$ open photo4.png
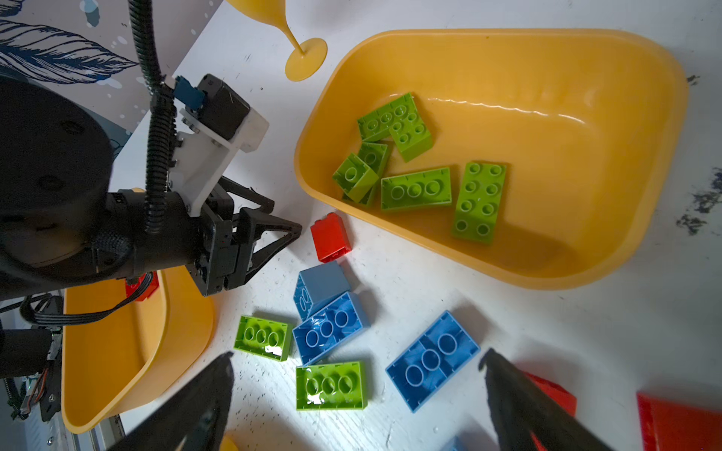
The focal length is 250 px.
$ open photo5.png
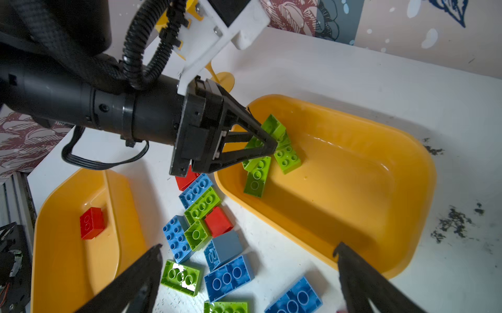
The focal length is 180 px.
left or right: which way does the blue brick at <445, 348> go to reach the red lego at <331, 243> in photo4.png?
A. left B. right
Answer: A
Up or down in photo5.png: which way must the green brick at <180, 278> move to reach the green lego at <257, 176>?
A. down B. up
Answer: B
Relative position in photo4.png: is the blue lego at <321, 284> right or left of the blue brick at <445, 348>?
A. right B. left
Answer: B
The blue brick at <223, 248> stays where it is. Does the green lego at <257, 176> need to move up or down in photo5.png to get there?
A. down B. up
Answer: A
